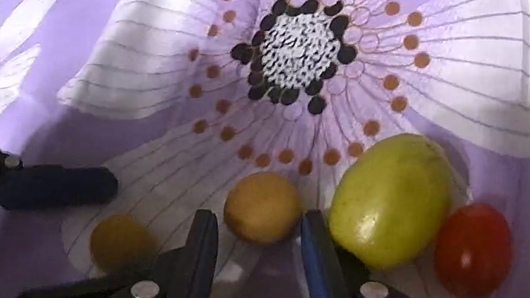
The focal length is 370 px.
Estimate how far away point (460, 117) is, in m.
0.118
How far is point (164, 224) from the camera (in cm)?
13.9
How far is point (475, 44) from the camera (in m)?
0.116
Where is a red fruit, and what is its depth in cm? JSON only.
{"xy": [473, 250], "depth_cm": 8.7}
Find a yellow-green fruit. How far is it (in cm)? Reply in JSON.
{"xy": [393, 200], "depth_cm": 9.2}
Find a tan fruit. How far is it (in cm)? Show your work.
Location: (262, 227)
Edge pixels: (248, 243), (277, 173)
Size in the image = √((277 − 248)² + (243 − 173)²) = 76 px
Actual size ≈ 2.5 cm
Depth = focal length × actual size ÷ size in the image = 370 × 2.5 ÷ 76 = 12.2 cm
